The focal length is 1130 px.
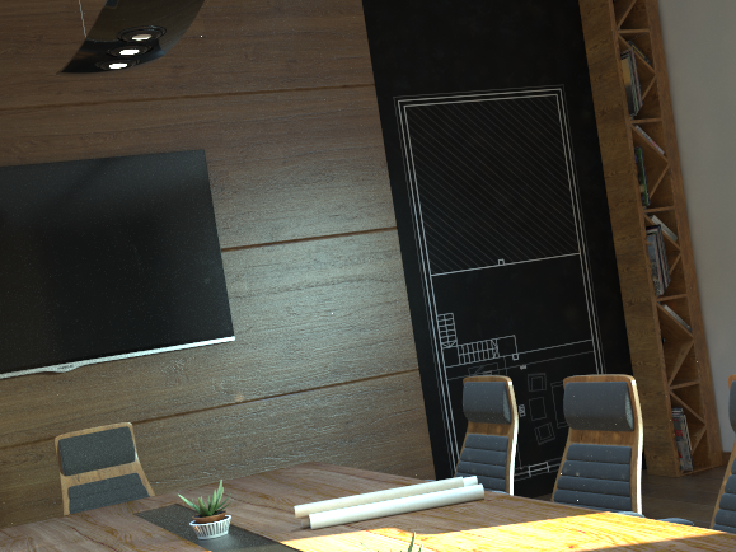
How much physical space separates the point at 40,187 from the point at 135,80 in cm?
88

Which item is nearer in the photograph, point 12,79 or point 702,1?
point 12,79

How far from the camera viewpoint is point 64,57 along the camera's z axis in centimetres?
660

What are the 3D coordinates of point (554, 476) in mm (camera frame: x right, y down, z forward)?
(1317, 1409, 7836)

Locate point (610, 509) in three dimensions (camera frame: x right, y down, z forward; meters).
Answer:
(0.88, 0.85, 4.03)

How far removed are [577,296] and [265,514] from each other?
4.35 metres

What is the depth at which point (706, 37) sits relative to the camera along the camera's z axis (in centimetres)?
757

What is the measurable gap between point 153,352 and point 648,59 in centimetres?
396

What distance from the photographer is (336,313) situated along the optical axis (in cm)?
715

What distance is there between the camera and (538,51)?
26.5 ft

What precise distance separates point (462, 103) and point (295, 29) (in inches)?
50.8

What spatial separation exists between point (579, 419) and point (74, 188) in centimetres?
348

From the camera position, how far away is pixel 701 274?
7.87 meters

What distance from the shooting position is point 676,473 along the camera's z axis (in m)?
7.66

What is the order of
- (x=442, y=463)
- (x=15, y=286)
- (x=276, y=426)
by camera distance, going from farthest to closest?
(x=442, y=463), (x=276, y=426), (x=15, y=286)

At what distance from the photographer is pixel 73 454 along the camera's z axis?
5.49m

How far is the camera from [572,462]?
14.1 feet

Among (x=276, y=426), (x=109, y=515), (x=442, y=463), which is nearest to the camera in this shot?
(x=109, y=515)

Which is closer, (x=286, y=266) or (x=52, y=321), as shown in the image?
(x=52, y=321)

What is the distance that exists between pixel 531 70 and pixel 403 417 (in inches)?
104

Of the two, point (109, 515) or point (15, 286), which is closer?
point (109, 515)

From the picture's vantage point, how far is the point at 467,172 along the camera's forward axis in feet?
25.4

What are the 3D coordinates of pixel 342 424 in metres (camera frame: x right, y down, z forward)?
(-0.16, 0.94, 7.10)
